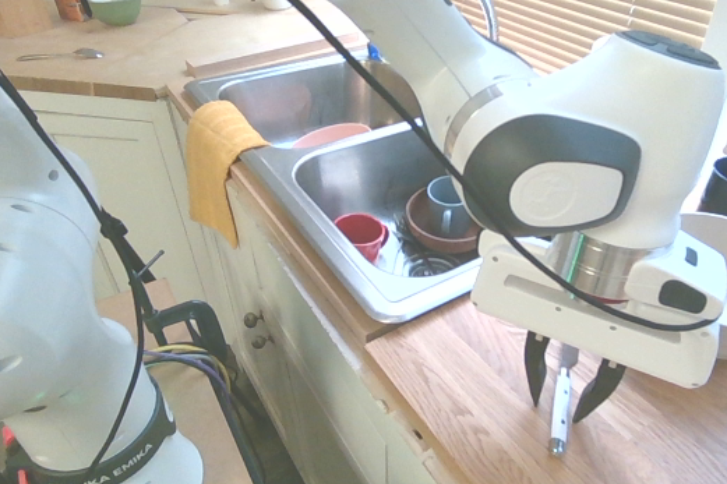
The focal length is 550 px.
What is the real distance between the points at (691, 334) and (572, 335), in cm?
9.0
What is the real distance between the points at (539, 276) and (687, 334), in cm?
11.4
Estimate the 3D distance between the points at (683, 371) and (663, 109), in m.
0.215
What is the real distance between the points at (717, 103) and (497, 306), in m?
0.235
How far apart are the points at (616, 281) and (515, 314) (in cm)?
10.9
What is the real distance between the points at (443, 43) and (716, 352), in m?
0.297
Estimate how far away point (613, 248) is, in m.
0.380
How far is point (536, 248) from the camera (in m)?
0.455
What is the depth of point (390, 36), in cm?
38.8
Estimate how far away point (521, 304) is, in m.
0.471
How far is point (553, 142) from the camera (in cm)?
31.5
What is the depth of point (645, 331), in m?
0.428
